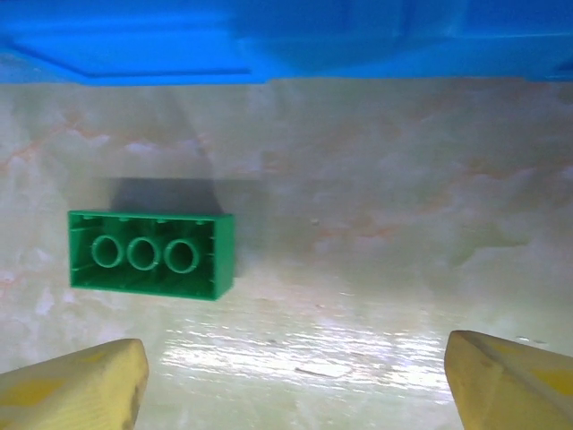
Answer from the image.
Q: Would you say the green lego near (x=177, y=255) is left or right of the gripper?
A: left
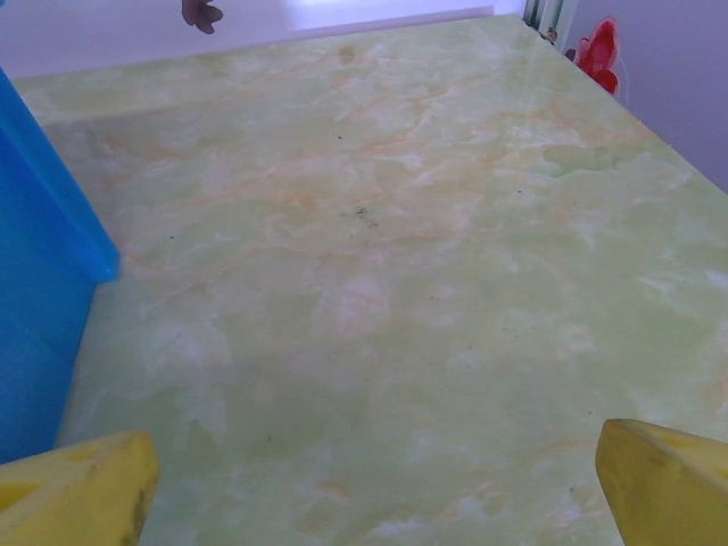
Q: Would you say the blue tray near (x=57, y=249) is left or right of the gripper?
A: left
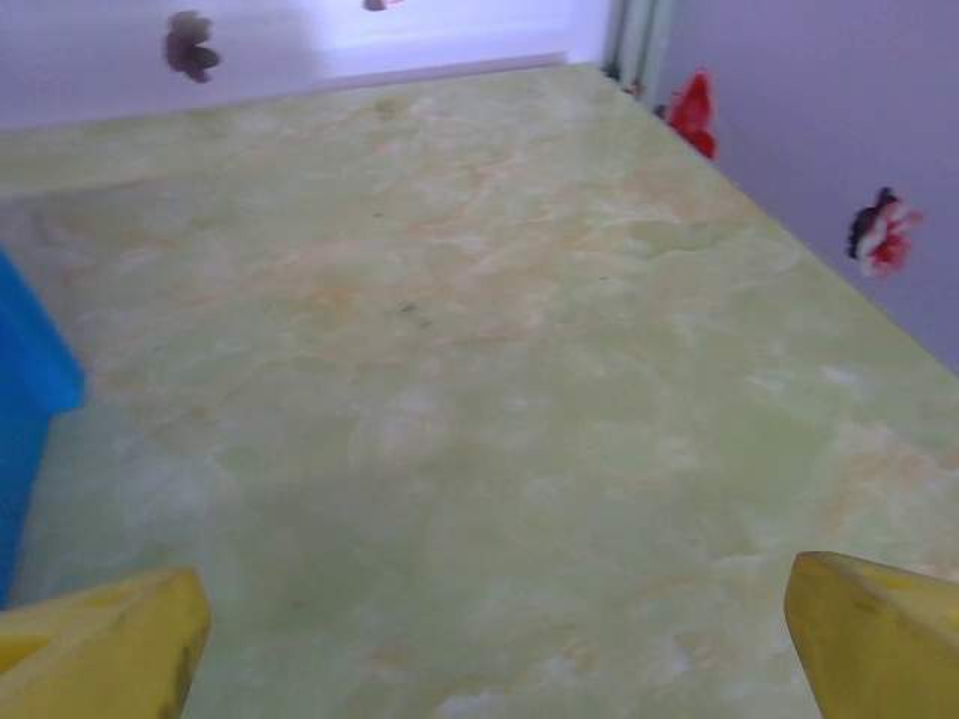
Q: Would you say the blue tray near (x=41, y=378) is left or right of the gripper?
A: left
